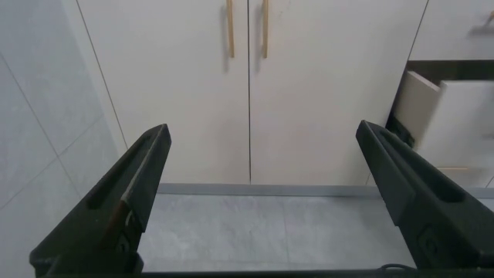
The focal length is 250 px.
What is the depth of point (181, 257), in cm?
81.3
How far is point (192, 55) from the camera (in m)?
0.642
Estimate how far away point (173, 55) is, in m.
0.642
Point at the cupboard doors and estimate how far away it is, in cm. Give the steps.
Location: (244, 85)
Endpoints: (108, 91), (248, 91)
Apparent size = 248 − 108 = 140 px
Real size ≈ 38.9 cm
Depth = focal length × real size ÷ apparent size = 250 × 38.9 ÷ 140 = 69.5 cm
